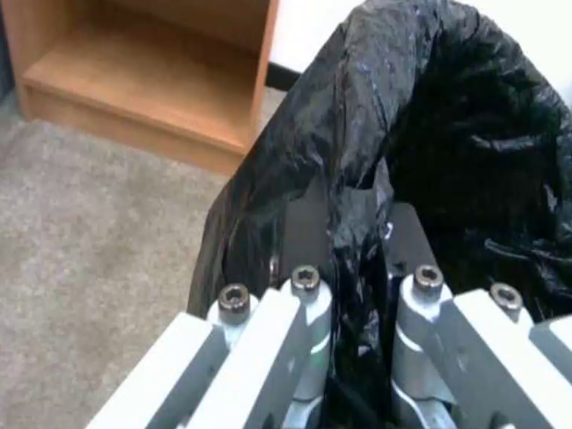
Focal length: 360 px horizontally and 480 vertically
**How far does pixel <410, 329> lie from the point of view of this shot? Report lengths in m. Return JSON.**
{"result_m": 0.089}

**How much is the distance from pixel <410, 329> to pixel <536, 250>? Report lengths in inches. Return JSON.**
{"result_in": 8.1}

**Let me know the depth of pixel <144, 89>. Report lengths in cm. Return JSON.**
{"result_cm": 67.4}

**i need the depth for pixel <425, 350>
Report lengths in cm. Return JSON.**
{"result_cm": 8.9}

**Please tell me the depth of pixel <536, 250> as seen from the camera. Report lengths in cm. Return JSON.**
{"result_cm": 23.7}

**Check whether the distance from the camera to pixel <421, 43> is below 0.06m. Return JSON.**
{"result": false}

